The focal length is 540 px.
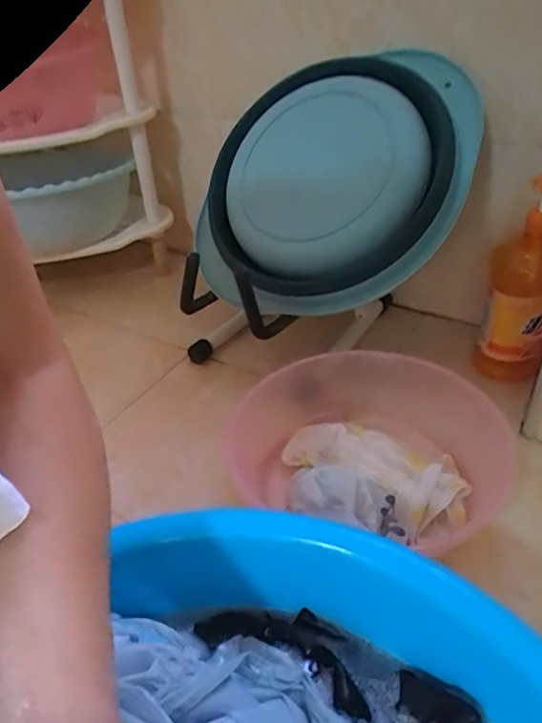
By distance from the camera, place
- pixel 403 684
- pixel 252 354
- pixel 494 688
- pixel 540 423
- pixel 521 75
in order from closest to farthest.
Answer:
pixel 494 688, pixel 403 684, pixel 521 75, pixel 540 423, pixel 252 354

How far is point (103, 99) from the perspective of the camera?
0.966 metres

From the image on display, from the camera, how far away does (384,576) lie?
37.4 cm

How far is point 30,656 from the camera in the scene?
26.0 cm

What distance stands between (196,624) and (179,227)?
0.856 m

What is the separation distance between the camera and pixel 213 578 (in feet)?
1.373

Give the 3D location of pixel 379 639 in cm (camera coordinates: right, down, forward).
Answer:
(7.9, 20.2, 39.1)

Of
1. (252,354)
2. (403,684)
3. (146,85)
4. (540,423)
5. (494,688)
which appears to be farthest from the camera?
(146,85)

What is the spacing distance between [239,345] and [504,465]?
1.403 ft

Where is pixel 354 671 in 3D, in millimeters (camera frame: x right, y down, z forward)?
(59, 220, 383)

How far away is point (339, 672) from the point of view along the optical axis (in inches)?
15.06

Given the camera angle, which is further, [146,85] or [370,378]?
[146,85]

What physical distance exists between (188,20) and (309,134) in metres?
0.351

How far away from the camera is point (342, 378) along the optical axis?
703 mm

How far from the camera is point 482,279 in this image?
79.7cm

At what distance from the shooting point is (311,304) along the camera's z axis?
0.696m

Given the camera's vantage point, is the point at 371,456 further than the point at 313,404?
No

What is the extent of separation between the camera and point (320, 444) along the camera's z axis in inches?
25.50

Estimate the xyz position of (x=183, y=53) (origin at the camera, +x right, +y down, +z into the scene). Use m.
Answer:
(-0.146, -0.516, 0.902)

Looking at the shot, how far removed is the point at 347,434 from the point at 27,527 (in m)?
0.436

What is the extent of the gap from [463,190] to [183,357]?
48.1cm

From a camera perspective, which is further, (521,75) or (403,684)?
(521,75)

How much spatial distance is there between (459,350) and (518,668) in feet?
2.094
